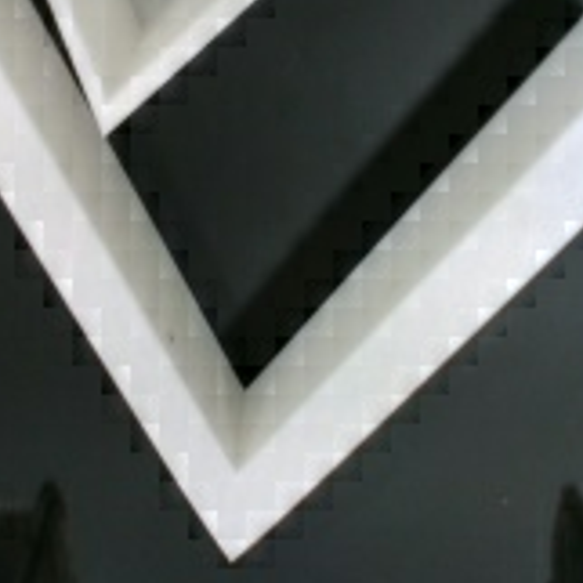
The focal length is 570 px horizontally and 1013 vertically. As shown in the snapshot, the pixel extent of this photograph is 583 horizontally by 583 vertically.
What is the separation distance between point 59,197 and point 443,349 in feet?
0.440

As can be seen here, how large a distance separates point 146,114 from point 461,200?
11.5 cm

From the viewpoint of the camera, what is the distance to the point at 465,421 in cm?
24.5

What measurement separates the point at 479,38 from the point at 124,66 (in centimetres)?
11.9

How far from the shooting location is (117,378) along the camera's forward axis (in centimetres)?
21.0

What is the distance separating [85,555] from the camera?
0.275m

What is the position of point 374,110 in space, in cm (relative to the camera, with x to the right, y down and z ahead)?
(3.0, -3.7, 20.6)

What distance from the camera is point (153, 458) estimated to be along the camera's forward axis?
0.257m

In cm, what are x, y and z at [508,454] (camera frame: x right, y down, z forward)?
(9.3, 3.9, 24.8)

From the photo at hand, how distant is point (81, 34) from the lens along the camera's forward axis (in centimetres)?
16.0

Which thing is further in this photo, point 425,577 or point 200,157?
point 425,577

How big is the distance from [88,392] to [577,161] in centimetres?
19.5

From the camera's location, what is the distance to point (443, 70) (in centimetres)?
20.1

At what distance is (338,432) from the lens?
0.213 metres

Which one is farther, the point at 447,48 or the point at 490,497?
the point at 490,497

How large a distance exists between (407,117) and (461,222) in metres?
0.030

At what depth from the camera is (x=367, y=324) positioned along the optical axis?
0.206 m

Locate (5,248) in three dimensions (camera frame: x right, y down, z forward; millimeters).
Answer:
(-115, -10, 228)

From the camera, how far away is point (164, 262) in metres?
0.222

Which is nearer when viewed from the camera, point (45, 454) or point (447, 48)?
point (447, 48)

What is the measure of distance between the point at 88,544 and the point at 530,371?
0.202 meters
